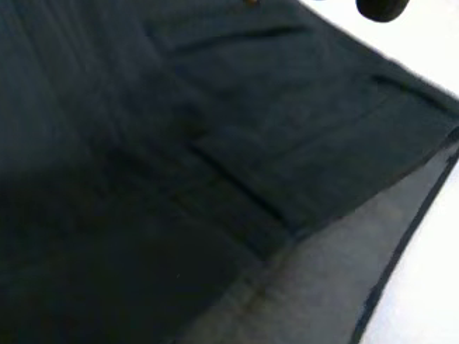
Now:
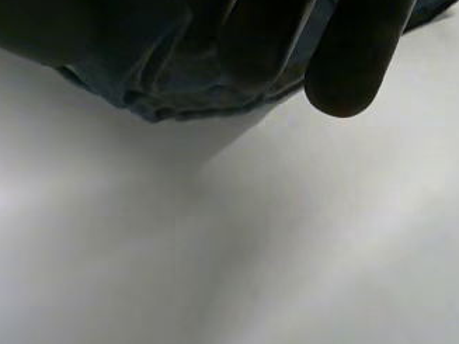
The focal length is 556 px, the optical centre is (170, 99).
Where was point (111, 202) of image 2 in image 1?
out of view
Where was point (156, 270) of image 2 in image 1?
out of view
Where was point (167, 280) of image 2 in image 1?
out of view
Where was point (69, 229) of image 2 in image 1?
out of view
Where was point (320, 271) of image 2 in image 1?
out of view
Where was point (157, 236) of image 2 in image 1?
out of view
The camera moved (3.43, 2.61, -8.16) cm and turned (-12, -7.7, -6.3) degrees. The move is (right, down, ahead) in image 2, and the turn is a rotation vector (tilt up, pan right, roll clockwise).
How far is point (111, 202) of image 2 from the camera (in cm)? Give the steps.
Match in image 1: out of view, so can't triangulate
Estimated depth ≈ 23.0 cm
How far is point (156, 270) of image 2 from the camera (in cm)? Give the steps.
Match in image 1: out of view, so can't triangulate
Estimated depth ≈ 22.1 cm
